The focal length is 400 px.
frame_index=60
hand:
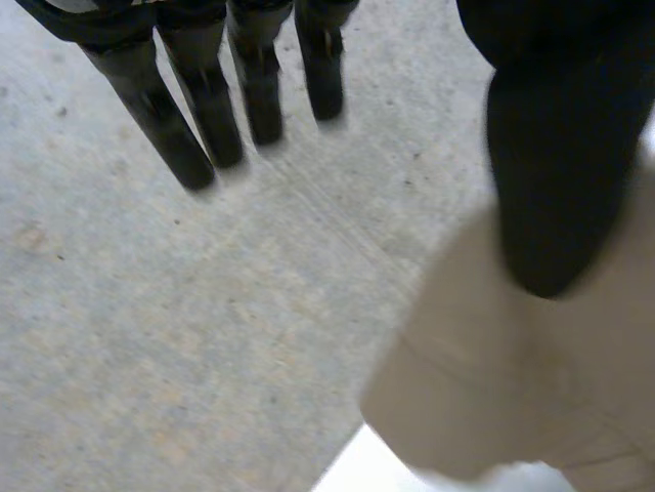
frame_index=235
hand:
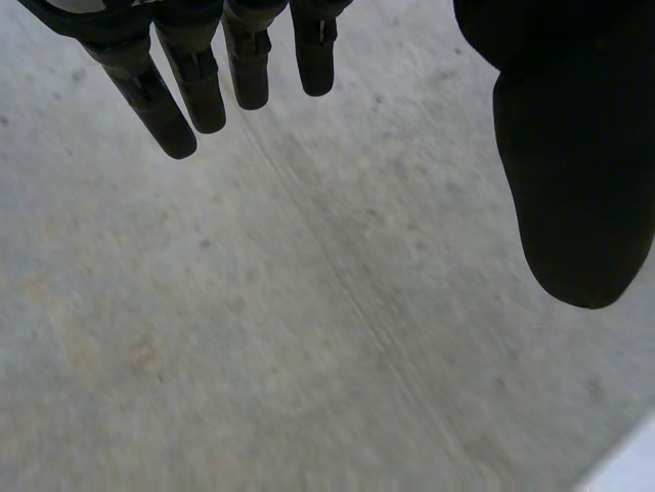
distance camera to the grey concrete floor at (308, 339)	483 mm
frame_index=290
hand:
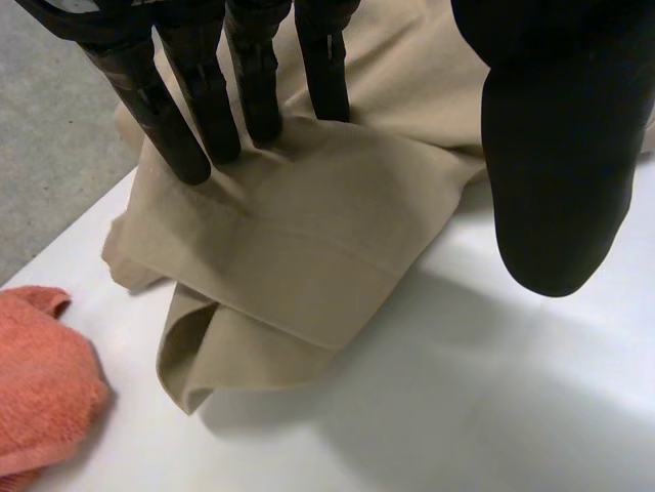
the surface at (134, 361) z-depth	229 mm
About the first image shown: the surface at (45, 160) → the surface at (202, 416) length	328 mm
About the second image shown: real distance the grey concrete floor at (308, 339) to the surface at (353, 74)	397 mm
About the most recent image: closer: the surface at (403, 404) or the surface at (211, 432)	the surface at (403, 404)
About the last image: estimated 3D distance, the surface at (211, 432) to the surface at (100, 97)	489 mm
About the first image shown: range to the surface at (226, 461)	439 mm
